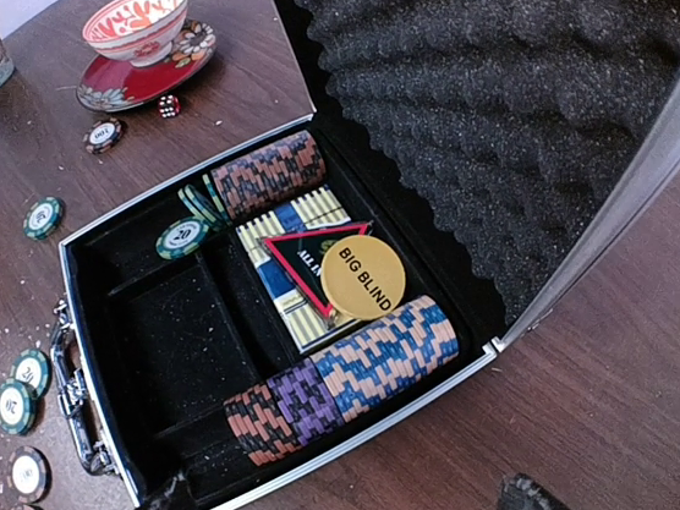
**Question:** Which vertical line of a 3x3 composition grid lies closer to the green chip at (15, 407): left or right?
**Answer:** left

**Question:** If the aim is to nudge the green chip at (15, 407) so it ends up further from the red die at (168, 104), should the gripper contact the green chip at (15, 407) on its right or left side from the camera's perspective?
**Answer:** right

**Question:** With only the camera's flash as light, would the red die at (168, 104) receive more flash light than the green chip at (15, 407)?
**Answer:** no

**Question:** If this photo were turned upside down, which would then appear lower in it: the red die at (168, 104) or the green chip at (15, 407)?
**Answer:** the red die

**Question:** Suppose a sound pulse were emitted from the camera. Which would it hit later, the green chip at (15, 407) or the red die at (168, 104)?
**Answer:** the red die

